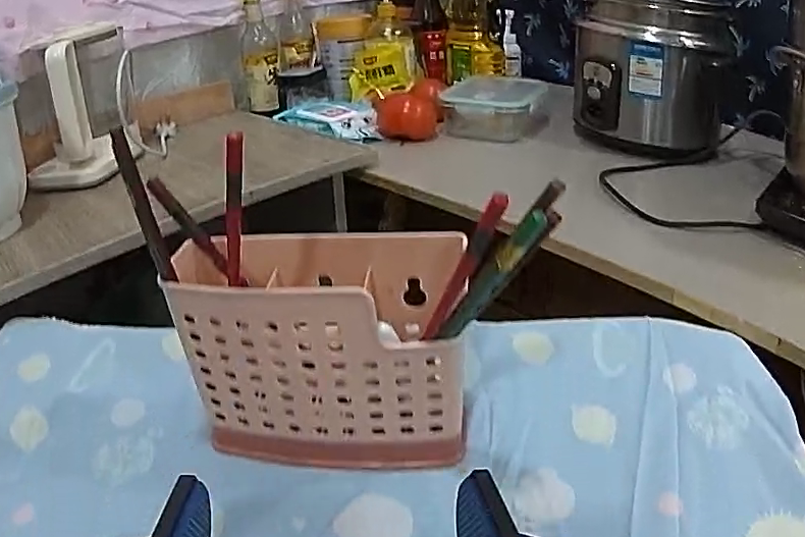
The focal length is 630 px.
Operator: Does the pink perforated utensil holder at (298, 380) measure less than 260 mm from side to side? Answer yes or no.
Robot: Yes
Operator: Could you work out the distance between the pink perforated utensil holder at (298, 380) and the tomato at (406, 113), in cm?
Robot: 64.5 cm
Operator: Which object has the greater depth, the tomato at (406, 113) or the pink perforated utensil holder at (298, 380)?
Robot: The tomato
